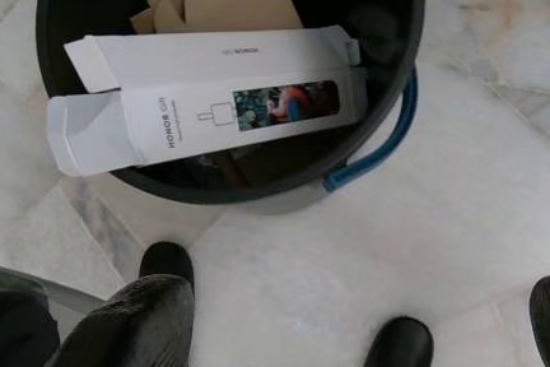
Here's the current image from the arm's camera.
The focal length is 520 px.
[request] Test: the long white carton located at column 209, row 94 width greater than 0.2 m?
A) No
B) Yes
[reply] A
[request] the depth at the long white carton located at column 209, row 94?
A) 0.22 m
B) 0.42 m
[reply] B
